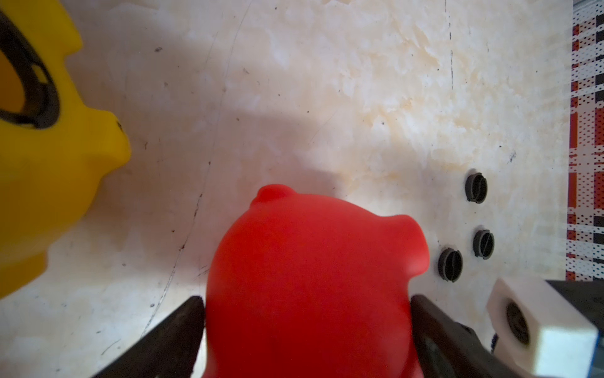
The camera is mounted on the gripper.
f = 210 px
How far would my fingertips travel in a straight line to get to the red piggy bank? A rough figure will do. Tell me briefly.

The gap from the gripper tips to the red piggy bank is around 31mm.

